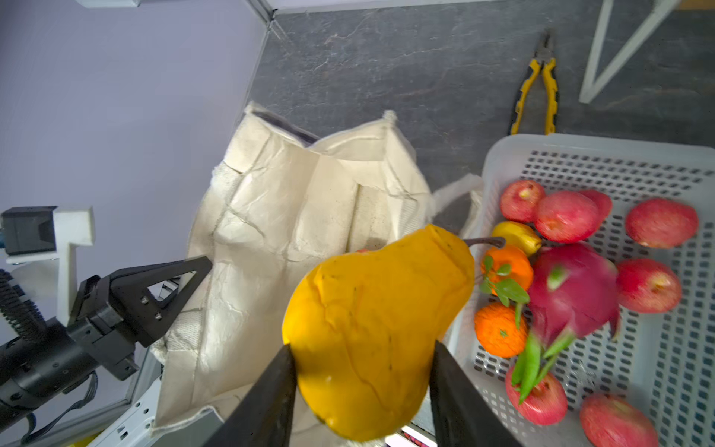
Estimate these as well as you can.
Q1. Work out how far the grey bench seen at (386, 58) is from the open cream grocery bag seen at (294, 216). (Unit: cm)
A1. 37.8 cm

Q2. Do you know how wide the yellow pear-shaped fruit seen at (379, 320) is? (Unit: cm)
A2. 5.1 cm

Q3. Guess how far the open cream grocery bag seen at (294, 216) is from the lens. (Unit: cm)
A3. 38.2 cm

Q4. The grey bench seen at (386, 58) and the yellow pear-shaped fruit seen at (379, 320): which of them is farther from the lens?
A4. The grey bench

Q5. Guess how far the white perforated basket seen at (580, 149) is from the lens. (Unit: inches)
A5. 11.5 in

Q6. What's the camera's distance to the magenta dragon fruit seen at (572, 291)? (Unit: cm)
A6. 27.8 cm

